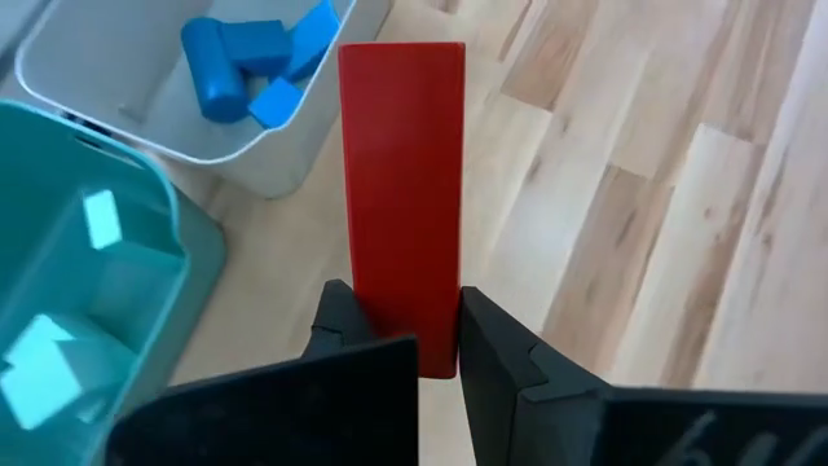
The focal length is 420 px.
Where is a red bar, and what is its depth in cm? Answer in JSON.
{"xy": [401, 78], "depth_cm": 7.8}
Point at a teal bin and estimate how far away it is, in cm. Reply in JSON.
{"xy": [113, 246], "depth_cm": 21.0}
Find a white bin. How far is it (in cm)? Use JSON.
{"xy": [101, 60], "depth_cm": 24.8}
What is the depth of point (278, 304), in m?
0.259
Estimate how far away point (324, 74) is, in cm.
23.7
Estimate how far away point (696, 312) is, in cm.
24.5
